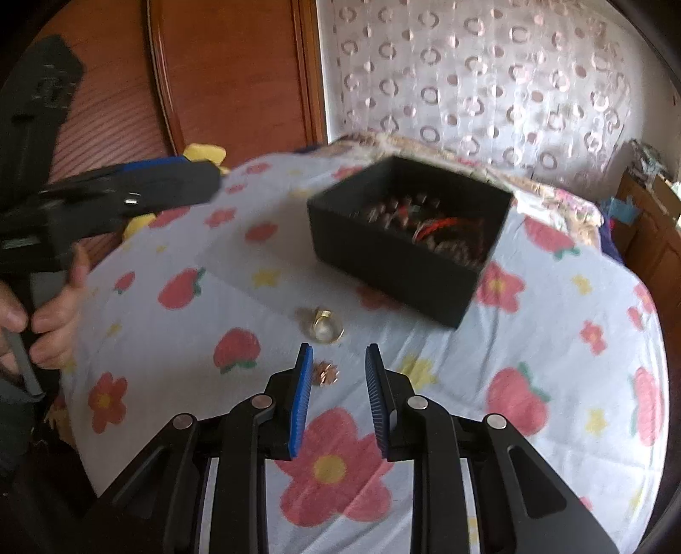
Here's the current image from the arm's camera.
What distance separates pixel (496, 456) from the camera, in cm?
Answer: roughly 4.9 cm
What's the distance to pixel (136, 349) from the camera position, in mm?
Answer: roughly 166 mm
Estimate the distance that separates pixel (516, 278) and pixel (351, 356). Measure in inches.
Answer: roughly 6.3 in
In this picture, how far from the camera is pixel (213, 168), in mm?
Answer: roughly 90 mm
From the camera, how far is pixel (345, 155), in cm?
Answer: roughly 102.0 cm
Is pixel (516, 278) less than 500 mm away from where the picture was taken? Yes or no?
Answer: yes
